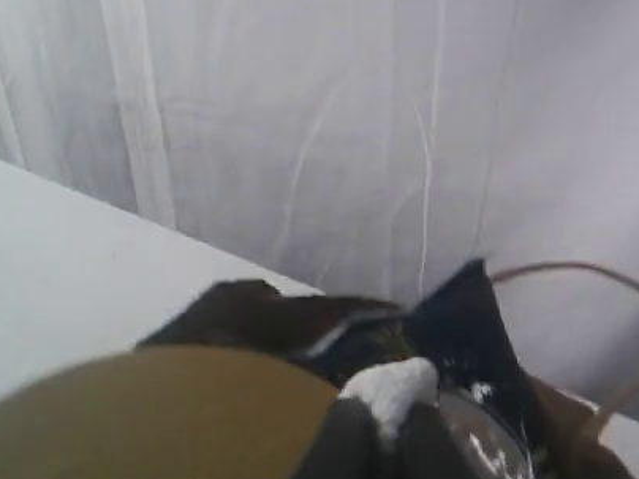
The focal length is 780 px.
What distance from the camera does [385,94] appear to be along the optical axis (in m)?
0.68

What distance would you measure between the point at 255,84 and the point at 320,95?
80 millimetres

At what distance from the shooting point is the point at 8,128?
111.7cm

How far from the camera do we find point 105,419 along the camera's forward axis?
0.16m

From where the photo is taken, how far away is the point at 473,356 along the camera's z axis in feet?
0.73

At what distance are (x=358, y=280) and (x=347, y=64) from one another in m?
0.24

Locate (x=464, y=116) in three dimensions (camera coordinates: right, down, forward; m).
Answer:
(0.120, -0.102, 0.639)

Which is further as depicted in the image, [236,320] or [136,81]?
[136,81]

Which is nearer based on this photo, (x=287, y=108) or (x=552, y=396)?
(x=552, y=396)

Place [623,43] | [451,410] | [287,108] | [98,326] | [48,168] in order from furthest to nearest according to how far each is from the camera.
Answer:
[48,168]
[287,108]
[98,326]
[623,43]
[451,410]

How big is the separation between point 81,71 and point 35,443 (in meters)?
0.86

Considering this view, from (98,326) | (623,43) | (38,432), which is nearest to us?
(38,432)

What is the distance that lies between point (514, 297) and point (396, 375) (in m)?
0.59

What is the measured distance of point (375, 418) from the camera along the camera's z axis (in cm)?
11.0

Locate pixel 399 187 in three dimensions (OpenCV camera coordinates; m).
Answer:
(0.075, -0.049, 0.725)

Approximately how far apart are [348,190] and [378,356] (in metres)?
0.56

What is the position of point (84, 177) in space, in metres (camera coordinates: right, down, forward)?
(-0.307, -0.081, 1.065)

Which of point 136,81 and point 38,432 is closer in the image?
point 38,432

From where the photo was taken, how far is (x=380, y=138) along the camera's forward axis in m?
0.71

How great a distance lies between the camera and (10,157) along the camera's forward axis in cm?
115.3

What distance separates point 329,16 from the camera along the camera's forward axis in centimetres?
67.8

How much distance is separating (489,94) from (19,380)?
41.1cm

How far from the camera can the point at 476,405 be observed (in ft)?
0.70
